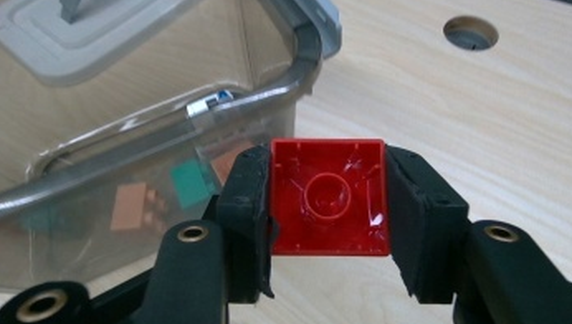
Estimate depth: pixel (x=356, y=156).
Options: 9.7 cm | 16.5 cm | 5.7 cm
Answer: 9.7 cm
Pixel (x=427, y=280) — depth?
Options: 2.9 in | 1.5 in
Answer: 2.9 in
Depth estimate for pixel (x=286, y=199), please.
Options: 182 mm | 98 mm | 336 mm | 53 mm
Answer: 98 mm
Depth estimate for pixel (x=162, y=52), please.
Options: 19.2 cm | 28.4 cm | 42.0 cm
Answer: 28.4 cm
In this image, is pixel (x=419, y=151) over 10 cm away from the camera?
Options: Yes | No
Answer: Yes
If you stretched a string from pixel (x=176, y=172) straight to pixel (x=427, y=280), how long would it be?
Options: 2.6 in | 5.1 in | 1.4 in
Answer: 5.1 in
